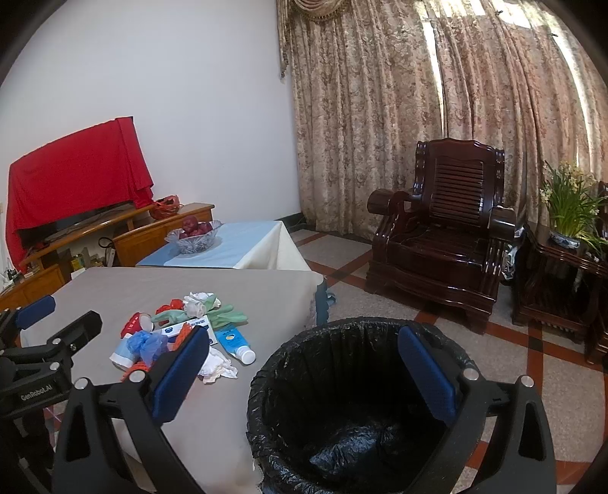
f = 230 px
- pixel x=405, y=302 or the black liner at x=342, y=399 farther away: pixel x=405, y=302
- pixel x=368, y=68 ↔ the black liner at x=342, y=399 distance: 2.4 meters
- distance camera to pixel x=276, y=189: 2.6 meters
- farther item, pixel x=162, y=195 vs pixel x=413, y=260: pixel x=162, y=195
